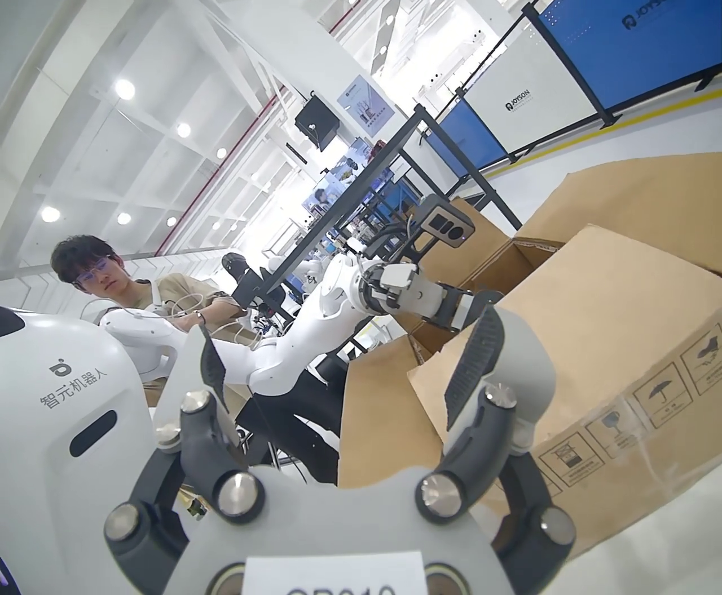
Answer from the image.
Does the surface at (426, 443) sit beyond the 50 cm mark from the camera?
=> No
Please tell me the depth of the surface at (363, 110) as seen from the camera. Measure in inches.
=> Its depth is about 132.6 in.
